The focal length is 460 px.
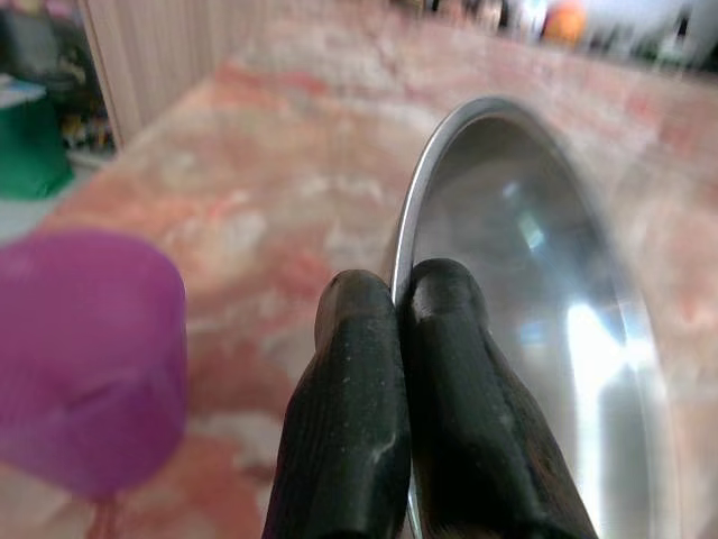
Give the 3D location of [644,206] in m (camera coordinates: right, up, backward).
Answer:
(0.248, 0.055, -0.399)

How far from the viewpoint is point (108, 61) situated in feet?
3.269

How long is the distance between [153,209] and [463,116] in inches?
9.12

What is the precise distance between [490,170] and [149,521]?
0.186m

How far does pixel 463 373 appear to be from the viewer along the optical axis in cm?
6.7

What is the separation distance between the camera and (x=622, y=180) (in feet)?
1.407

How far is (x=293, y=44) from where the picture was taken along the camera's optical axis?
55.2 cm

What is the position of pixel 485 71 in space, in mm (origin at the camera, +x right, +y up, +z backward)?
(160, 257, -592)

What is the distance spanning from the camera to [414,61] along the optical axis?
22.73 inches

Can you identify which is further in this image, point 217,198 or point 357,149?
point 357,149

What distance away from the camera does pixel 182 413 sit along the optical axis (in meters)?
0.179

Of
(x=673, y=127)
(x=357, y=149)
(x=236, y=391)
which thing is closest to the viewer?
(x=236, y=391)

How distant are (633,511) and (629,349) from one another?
2.76 inches

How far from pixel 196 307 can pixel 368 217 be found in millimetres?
135

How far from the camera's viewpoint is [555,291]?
21.4 centimetres

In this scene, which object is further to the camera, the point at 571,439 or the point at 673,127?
the point at 673,127

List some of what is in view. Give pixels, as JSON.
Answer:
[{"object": "purple cup", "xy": [84, 361]}]

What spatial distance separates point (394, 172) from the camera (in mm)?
371
